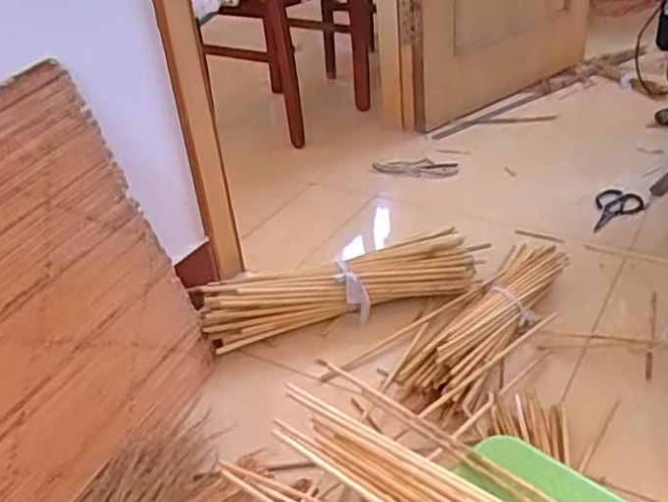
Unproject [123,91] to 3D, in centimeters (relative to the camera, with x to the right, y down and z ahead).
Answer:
(-34.3, -26.0, 114.1)

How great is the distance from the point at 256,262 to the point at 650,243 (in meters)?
0.896

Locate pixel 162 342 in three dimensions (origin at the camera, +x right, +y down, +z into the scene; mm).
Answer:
(-276, 147, 1122)

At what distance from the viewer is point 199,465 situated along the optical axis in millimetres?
1007

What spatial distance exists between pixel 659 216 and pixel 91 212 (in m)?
1.208

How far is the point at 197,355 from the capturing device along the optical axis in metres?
1.201

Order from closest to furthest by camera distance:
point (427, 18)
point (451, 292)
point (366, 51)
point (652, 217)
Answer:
point (451, 292)
point (652, 217)
point (427, 18)
point (366, 51)

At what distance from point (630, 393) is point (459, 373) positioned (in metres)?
0.273

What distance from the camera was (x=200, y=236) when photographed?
1.351 meters

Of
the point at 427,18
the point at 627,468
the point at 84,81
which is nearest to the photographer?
the point at 627,468

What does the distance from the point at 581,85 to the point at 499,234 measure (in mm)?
1135

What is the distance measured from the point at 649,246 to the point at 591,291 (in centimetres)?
27.6

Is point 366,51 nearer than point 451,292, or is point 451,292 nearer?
point 451,292

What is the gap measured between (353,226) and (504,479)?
1.169m

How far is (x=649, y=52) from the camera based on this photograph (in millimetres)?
2442

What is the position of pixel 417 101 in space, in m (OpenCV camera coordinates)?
(0.264, -0.470, 2.154)

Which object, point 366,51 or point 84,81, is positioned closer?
point 84,81

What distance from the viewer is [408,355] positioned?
116.1cm

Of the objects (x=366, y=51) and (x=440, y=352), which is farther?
(x=366, y=51)

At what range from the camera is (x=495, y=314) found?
3.822 feet

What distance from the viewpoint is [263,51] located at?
86.03 inches

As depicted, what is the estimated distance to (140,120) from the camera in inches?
46.86

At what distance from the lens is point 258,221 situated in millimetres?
1840
